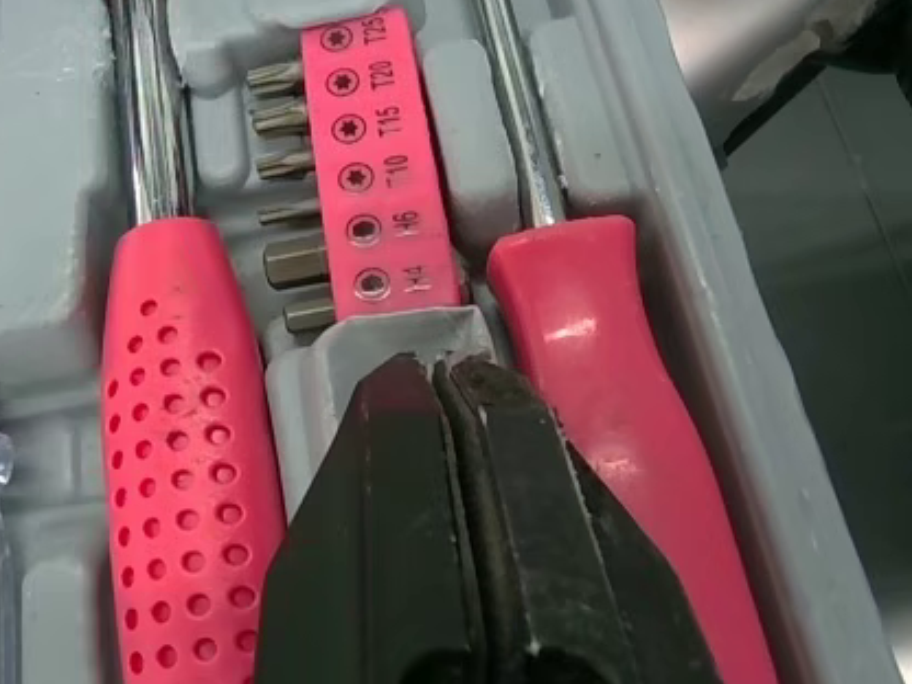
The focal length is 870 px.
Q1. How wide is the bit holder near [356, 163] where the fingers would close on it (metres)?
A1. Approximately 0.016 metres.

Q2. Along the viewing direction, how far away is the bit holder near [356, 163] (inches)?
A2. Approximately 4.6 inches.

